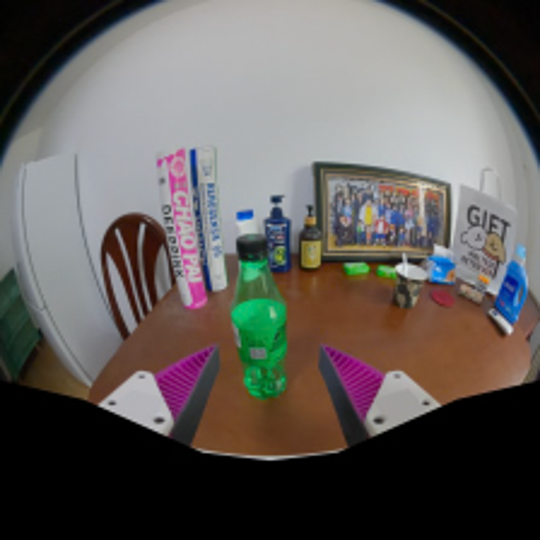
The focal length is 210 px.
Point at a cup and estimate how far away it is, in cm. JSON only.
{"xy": [408, 283], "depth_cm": 42.8}
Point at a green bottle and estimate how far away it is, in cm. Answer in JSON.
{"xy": [256, 309], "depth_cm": 21.3}
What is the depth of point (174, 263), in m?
0.46
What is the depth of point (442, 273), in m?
0.54
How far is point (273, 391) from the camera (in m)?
0.28
